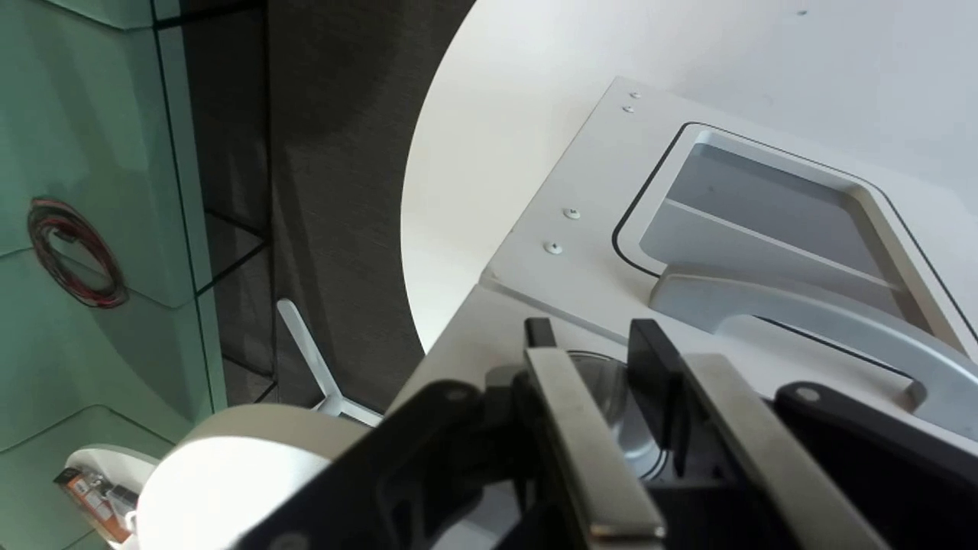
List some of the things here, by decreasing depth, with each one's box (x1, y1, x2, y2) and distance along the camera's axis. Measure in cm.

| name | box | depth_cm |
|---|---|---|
| white chair leg | [277, 299, 383, 427] | 226.7 |
| coiled red black cable | [28, 198, 128, 309] | 153.9 |
| green glass panel | [0, 0, 226, 550] | 127.0 |

